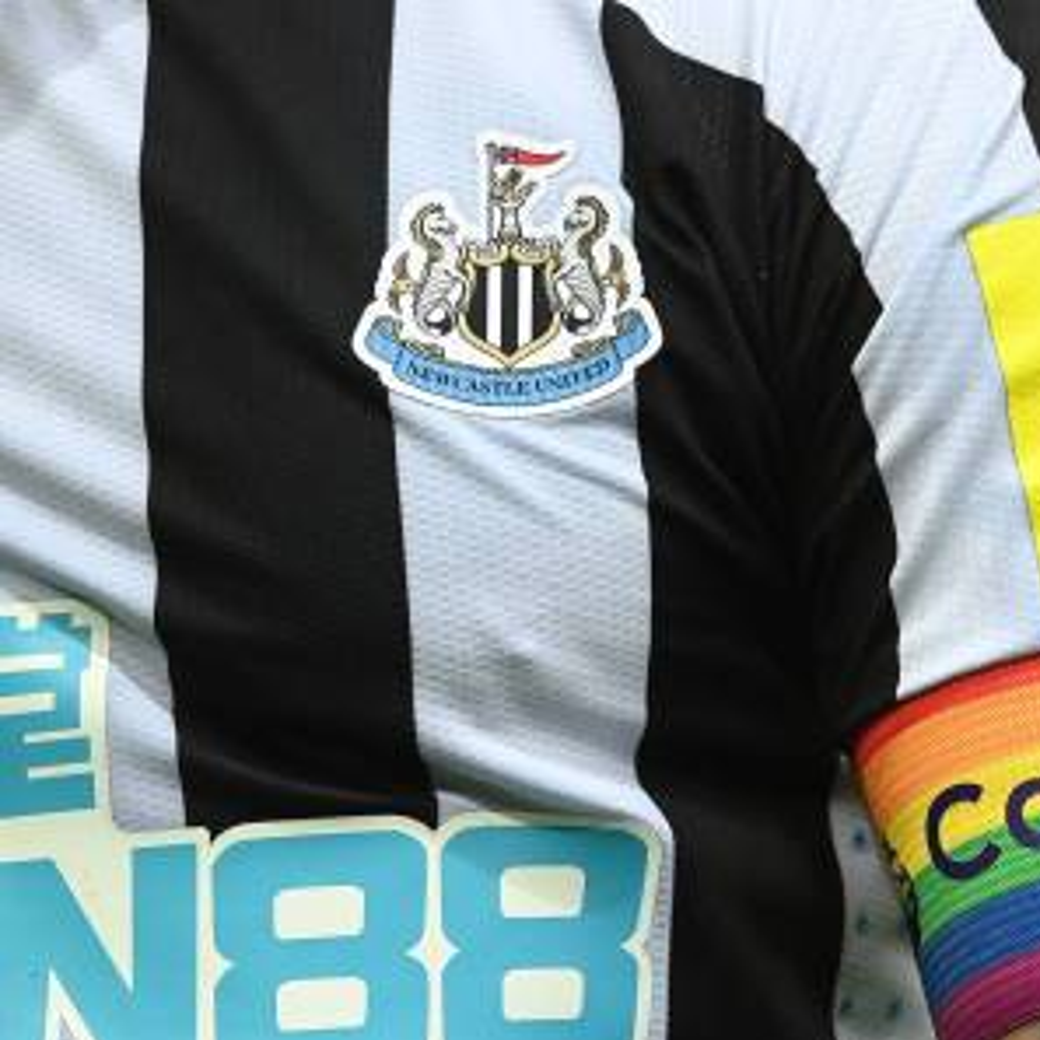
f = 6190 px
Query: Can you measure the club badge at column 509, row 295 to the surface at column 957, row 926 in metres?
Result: approx. 0.20 meters
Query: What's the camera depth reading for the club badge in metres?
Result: approx. 1.56 meters
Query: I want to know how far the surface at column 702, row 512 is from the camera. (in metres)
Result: approx. 1.54 meters
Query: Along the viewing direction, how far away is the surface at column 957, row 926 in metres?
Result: approx. 1.51 meters
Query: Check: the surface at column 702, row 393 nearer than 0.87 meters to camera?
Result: no
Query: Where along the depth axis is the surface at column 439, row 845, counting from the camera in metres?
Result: approx. 1.56 meters
